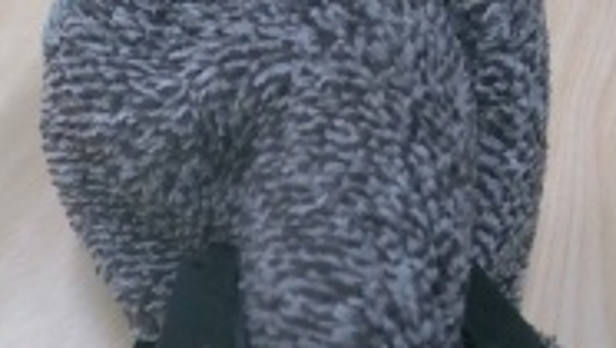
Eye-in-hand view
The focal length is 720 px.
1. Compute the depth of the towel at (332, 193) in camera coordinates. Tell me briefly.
From the lens, the towel at (332, 193) is about 0.083 meters away.
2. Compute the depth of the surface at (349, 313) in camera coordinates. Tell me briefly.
From the lens, the surface at (349, 313) is about 0.074 meters away.
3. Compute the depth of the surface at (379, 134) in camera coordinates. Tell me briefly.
From the lens, the surface at (379, 134) is about 0.088 meters away.
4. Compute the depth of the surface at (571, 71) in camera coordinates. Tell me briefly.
From the lens, the surface at (571, 71) is about 0.187 meters away.
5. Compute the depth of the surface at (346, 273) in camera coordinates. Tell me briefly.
From the lens, the surface at (346, 273) is about 0.077 meters away.
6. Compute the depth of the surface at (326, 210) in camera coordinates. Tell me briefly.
From the lens, the surface at (326, 210) is about 0.082 meters away.
